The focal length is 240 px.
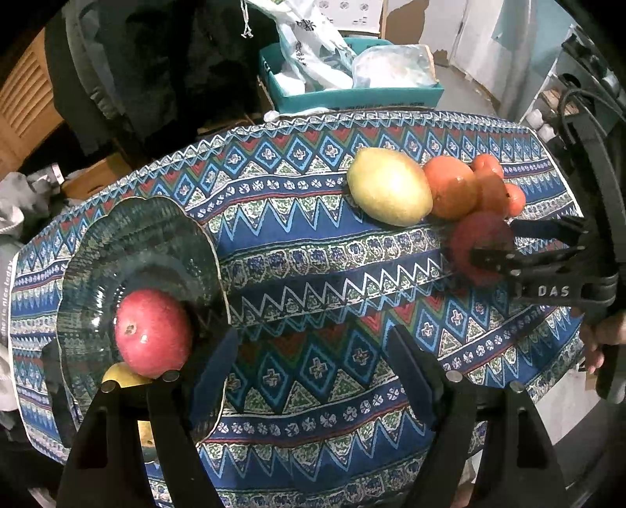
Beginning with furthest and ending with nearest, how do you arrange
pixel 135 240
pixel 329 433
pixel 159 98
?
pixel 159 98 > pixel 135 240 > pixel 329 433

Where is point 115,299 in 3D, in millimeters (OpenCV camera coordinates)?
(-209, 38, 192)

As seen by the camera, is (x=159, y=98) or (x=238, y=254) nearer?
(x=238, y=254)

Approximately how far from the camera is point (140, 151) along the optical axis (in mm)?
559

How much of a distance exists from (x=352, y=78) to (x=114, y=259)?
1.625 feet

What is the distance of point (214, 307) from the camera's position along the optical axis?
18.6 centimetres

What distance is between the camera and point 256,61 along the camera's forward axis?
0.358 m

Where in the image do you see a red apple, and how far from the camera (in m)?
(153,332), 0.138 m

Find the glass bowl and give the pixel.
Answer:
[98, 250]

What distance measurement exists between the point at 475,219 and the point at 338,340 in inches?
6.44

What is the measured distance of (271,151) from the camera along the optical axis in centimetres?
23.0

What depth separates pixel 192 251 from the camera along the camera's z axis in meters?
0.178

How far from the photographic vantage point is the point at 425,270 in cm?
21.1

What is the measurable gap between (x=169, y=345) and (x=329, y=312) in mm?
125

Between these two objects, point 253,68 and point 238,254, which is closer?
point 238,254

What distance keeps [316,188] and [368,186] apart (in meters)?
0.060

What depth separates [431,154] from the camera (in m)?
0.256

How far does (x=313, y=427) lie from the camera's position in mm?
143

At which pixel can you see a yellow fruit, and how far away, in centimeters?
[123, 377], 13.3 centimeters

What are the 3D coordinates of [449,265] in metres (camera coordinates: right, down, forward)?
(0.140, 0.002, 0.214)
